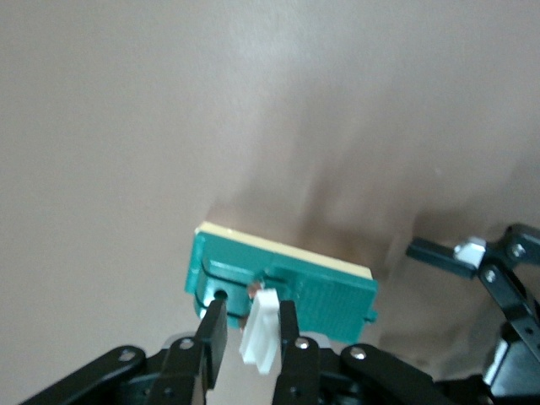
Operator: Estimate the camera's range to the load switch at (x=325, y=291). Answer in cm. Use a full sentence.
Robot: From the viewpoint of this photo, the load switch at (x=325, y=291) is 19.6 cm away.
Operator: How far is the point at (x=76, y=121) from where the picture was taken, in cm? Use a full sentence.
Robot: The scene depth at the point at (x=76, y=121) is 21.7 cm.
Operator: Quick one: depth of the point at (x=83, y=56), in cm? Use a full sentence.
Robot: The z-distance from the camera to the point at (x=83, y=56) is 20.4 cm.
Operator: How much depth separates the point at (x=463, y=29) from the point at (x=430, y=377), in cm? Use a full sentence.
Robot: The offset in depth of the point at (x=430, y=377) relative to the point at (x=463, y=29) is 4.3 cm.
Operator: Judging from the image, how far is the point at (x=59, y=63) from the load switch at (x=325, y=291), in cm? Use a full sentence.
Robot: From the point at (x=59, y=63) to the load switch at (x=325, y=291) it is 22.1 cm.
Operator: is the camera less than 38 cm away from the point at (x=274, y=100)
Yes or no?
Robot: yes
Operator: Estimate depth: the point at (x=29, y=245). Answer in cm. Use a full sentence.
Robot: The scene depth at the point at (x=29, y=245) is 24.9 cm.
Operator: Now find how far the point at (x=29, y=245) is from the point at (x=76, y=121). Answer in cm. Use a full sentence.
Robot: The distance separating the point at (x=76, y=121) and the point at (x=29, y=245) is roughly 10.8 cm.
